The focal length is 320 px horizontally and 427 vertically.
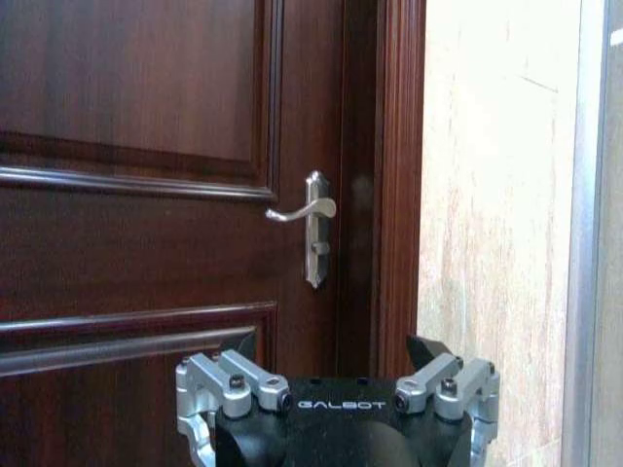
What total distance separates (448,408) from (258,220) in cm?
40.8

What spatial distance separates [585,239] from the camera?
716mm

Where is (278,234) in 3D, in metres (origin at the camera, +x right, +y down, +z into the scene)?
(-0.062, -0.002, 0.511)

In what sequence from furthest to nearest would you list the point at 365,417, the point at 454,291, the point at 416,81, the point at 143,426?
the point at 454,291 > the point at 416,81 > the point at 143,426 > the point at 365,417

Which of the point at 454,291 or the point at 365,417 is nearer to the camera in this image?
the point at 365,417

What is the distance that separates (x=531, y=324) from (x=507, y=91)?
36.7cm

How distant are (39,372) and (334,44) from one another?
55.2 centimetres

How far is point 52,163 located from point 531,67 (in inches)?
32.95

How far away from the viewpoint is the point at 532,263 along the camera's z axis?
2.182 feet

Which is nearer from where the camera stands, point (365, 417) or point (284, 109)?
point (365, 417)

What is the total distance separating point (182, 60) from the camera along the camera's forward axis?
44.5 cm

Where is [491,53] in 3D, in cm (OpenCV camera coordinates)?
(32.6, -25.8, 58.9)

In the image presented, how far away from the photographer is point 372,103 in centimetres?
49.2

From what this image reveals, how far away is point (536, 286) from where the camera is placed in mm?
673

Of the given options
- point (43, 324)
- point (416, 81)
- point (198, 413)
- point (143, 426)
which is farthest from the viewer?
point (416, 81)

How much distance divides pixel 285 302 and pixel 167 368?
0.611 ft

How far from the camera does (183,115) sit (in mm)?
446

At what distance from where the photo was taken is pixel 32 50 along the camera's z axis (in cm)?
37.2

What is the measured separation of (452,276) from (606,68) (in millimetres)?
547

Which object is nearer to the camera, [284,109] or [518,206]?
[284,109]

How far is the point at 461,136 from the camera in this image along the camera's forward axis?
1.830 feet

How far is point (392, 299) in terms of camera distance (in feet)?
1.551

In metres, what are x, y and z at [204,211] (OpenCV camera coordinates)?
(-0.164, -0.027, 0.460)
